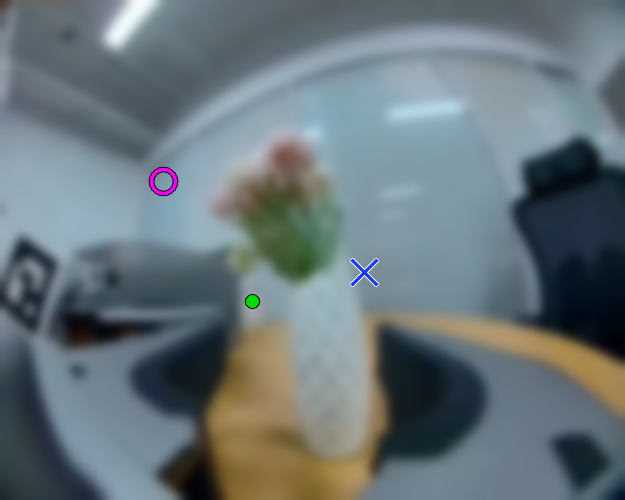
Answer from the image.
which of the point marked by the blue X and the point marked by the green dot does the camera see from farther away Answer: The point marked by the blue X.
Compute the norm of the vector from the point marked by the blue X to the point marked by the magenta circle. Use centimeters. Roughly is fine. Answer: 215 cm.
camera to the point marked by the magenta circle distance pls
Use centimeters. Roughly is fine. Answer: 151 cm.
